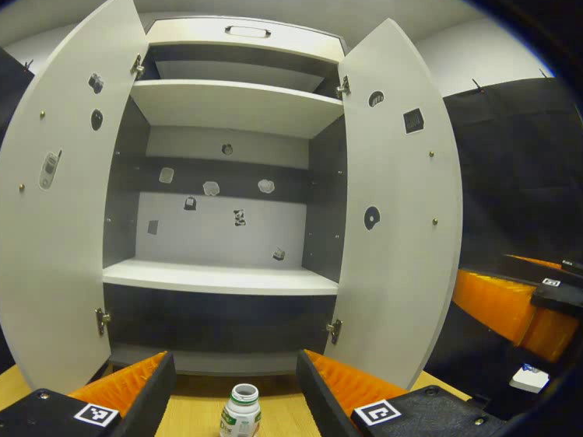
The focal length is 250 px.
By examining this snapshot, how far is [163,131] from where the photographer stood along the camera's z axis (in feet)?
2.065

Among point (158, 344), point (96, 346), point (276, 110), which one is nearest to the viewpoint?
point (96, 346)

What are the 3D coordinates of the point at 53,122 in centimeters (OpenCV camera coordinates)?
(-25.8, -13.8, 16.3)

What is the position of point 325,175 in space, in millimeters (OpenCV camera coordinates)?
(92, -127, 639)

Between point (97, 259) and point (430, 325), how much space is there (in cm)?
51.3

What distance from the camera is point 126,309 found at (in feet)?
1.419

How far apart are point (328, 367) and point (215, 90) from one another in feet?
1.846

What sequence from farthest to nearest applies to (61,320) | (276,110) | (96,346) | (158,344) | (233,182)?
(233,182)
(276,110)
(158,344)
(96,346)
(61,320)

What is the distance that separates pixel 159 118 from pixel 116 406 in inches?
28.21

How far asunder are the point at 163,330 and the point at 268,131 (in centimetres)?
68.4

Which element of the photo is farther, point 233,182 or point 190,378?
point 233,182

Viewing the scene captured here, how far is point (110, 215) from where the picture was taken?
40.0cm

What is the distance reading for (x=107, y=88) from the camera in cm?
26.9

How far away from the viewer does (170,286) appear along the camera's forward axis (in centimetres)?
37.2

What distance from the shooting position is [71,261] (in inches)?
9.31

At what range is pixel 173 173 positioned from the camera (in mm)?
636

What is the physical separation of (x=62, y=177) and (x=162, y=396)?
0.302 metres

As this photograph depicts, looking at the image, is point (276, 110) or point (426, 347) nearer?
point (426, 347)

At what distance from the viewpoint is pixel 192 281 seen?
0.409m

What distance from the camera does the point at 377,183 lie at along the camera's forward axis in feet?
1.323

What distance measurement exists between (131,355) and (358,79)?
2.594ft

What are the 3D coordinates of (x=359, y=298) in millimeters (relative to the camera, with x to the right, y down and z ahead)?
(125, 152, 403)

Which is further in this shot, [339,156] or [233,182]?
[233,182]
